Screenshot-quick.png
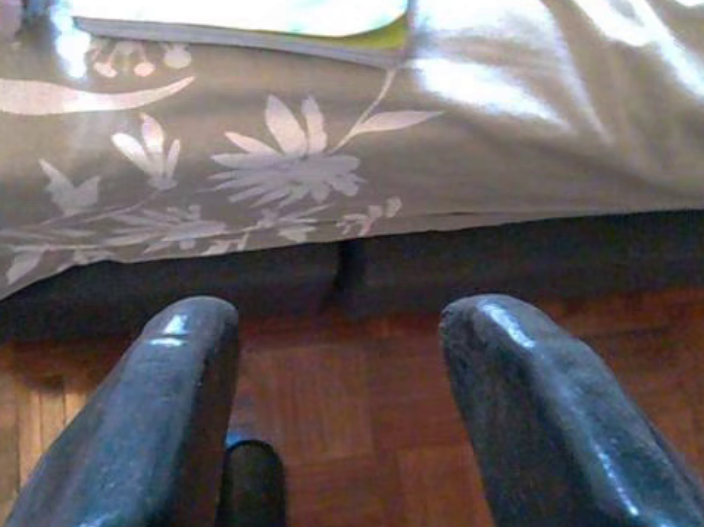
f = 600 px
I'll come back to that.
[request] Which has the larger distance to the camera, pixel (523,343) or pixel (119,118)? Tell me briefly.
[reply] Pixel (119,118) sits farther back.
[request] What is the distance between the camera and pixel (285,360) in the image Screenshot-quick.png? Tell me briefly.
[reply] Maybe 0.689 m.
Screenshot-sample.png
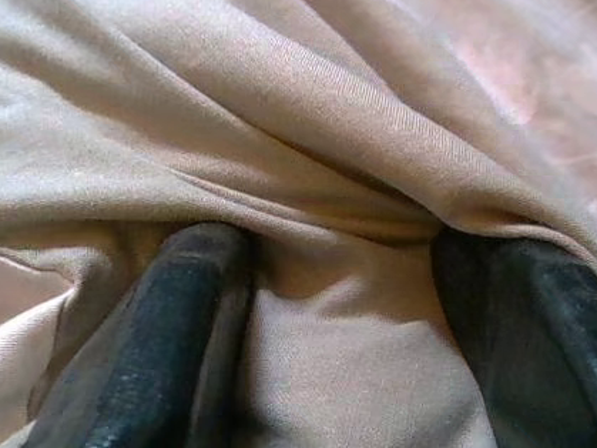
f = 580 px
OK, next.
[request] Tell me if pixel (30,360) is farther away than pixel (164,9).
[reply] no
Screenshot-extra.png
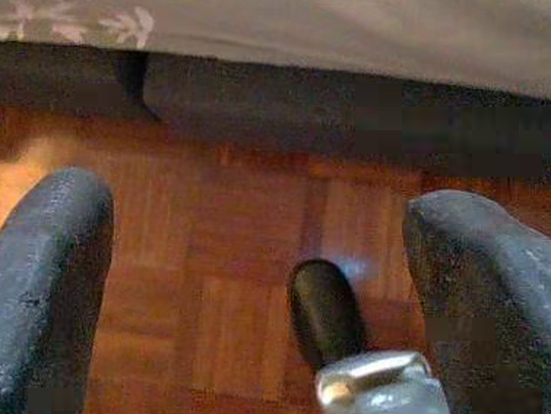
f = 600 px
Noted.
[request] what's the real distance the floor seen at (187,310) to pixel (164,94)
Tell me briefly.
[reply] Close to 0.330 m.
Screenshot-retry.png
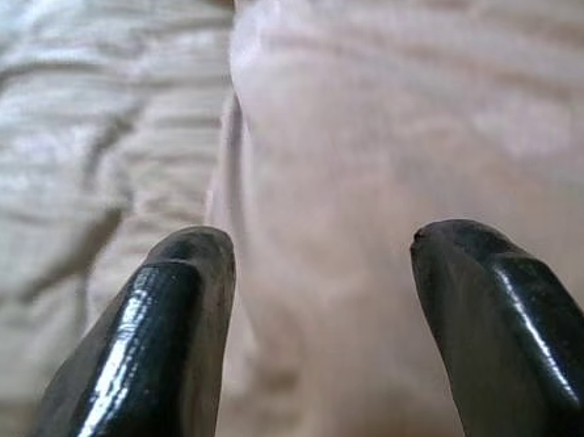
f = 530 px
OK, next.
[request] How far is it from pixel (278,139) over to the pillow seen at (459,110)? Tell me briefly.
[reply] That's roughly 0.090 m.
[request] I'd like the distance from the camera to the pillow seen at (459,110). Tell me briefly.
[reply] Maybe 0.249 m.
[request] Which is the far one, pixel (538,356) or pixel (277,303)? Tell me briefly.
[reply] Pixel (277,303) lies farther out.
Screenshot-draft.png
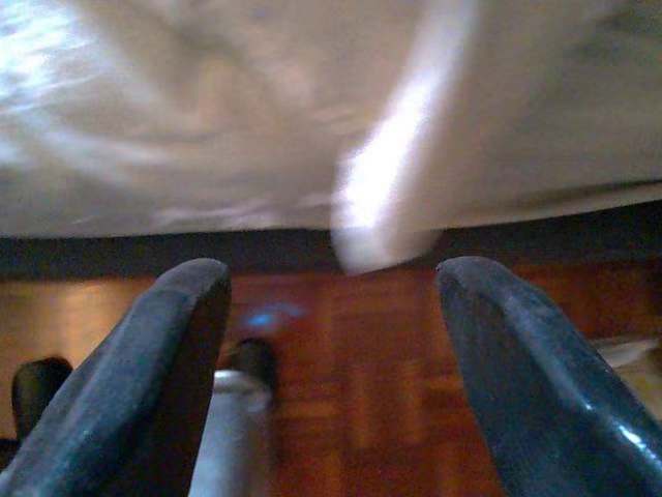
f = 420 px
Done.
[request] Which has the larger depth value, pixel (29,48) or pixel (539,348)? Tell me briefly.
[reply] Looks like pixel (29,48).
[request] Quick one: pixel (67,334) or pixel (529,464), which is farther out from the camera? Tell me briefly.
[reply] Pixel (67,334) sits farther back.
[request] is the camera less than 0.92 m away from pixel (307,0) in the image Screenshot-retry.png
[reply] yes
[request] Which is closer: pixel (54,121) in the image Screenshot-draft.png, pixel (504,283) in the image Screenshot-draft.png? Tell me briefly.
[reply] Closer: pixel (504,283) in the image Screenshot-draft.png
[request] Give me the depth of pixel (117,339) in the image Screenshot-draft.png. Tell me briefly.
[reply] I'd estimate 0.062 m.
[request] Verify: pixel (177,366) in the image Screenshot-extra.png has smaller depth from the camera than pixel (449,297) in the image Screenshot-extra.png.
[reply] no
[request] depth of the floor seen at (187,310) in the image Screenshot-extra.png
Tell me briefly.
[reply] Estimated at 0.693 m.
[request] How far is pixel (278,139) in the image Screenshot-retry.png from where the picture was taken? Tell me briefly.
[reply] It's 0.225 m away.
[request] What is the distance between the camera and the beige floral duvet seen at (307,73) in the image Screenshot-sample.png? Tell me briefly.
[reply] 0.090 m, roughly.
